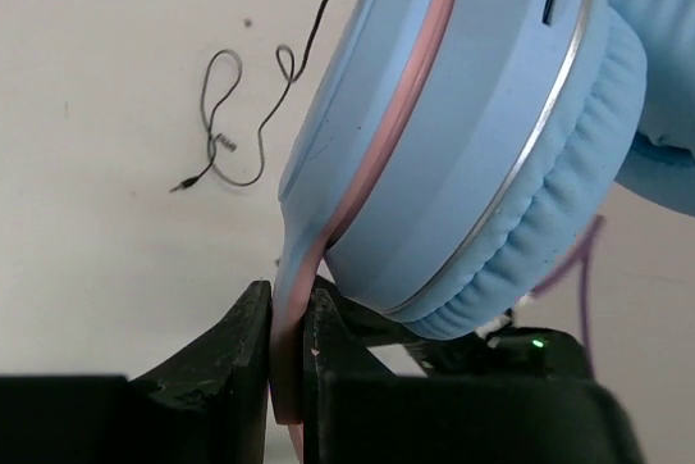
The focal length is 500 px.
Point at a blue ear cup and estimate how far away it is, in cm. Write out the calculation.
Position in the image: (507, 158)
Opposite edges: (417, 104), (606, 192)
Span in pixels = √((606 - 417)² + (192 - 104)²) = 208 px
Actual span ≈ 3.6 cm
Depth = focal length · actual span / span in pixels = 500 · 3.6 / 208 = 8.7 cm
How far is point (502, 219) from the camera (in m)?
0.088
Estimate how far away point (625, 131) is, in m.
0.084
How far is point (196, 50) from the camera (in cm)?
58.2
